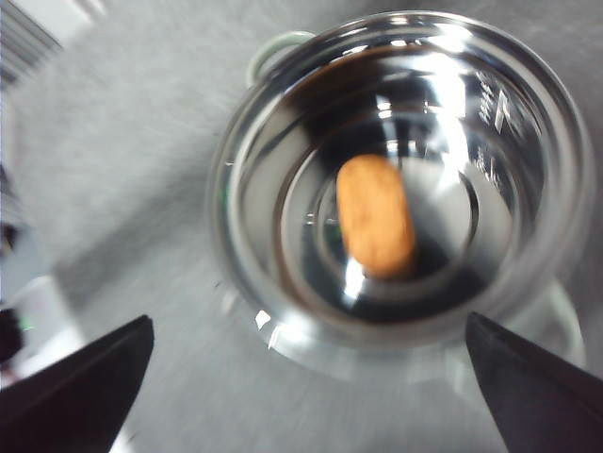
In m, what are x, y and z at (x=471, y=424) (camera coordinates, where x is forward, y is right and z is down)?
(0.324, 0.122, 0.150)

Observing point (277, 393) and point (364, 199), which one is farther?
point (277, 393)

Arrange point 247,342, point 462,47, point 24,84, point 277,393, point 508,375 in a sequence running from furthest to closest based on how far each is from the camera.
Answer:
point 24,84 > point 247,342 > point 277,393 > point 462,47 > point 508,375

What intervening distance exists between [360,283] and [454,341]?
0.453 ft

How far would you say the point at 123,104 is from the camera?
0.560 meters

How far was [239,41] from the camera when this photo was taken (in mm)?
534

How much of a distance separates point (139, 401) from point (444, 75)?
39.3cm

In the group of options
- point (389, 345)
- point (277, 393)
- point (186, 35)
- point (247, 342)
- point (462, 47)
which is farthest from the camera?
point (186, 35)

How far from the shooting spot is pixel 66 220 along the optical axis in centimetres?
52.3

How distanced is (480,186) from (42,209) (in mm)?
514

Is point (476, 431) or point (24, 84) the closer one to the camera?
point (476, 431)

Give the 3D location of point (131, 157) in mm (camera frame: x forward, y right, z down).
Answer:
(525, -218, -84)

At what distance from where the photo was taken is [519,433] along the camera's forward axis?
89 millimetres

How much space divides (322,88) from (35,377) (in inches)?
11.38

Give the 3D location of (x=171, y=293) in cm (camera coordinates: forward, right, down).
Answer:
(44.4, -14.4, 7.0)

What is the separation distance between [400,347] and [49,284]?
1.448 feet

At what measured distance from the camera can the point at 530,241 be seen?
24.4 centimetres

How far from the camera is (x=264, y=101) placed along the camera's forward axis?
0.318m

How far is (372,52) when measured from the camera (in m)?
0.310

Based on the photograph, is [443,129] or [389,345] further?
[443,129]

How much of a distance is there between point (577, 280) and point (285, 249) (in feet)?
0.758

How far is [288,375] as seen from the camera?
1.242ft

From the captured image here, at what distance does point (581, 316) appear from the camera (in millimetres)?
326
